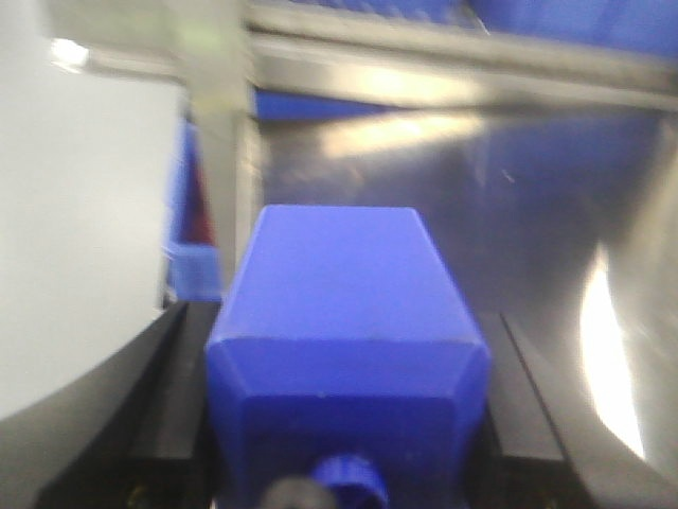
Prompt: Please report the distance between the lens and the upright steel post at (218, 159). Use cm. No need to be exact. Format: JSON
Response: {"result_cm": 56}

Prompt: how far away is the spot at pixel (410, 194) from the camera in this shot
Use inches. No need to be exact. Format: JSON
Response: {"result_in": 19}

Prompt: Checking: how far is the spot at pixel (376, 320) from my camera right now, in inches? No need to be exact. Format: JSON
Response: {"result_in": 3}

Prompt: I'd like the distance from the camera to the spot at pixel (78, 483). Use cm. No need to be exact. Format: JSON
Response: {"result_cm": 6}

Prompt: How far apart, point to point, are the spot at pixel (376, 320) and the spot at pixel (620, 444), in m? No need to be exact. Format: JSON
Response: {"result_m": 0.04}

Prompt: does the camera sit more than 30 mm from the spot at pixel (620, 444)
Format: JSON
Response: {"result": true}

